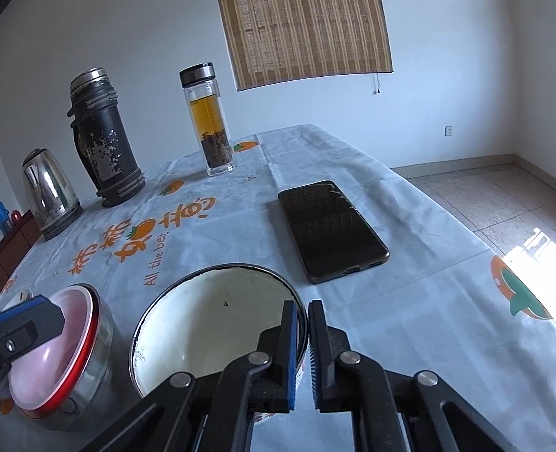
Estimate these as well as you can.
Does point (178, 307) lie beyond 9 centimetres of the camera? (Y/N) Y
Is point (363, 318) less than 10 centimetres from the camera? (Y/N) N
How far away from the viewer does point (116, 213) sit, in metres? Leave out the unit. 0.454
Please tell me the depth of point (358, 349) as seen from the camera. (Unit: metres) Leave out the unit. 0.141
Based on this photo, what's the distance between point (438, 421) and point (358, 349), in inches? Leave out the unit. 4.1
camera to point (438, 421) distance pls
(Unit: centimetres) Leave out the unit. 4.0
